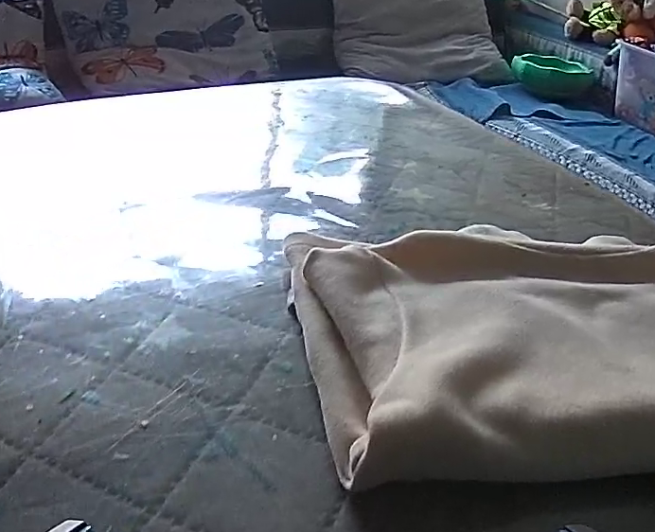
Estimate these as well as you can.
i need the depth for the cream garment at (570, 346)
About 269 mm.
i need the depth for the grey quilted table at (134, 375)
About 264 mm.
i need the depth for the surface at (522, 233)
About 424 mm.
